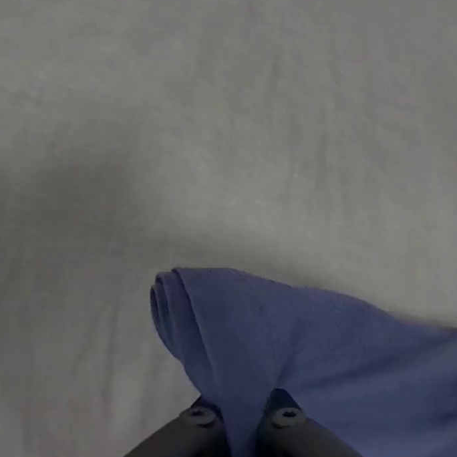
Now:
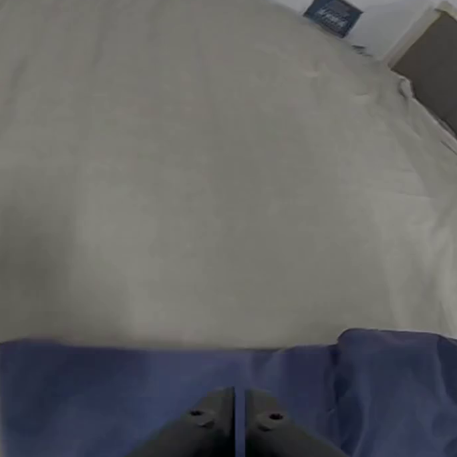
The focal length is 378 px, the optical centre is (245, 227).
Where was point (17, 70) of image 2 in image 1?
[350, 41]
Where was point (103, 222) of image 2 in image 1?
[445, 209]
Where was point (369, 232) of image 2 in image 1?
out of view
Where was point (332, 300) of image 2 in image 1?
out of view
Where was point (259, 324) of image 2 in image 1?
out of view
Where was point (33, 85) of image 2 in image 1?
[368, 62]
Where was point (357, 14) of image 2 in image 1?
out of view
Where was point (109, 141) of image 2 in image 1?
[432, 134]
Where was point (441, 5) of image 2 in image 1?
out of view
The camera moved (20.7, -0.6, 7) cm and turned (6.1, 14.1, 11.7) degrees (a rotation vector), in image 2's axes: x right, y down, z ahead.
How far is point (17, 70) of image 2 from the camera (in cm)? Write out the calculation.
Same point in image 1: (350, 41)
Lens distortion: too large to triangulate
Depth by eye ≈ 31.2 cm
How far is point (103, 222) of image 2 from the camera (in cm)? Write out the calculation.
Same point in image 1: (445, 209)
Lens distortion: too large to triangulate
Depth by eye ≈ 28.1 cm
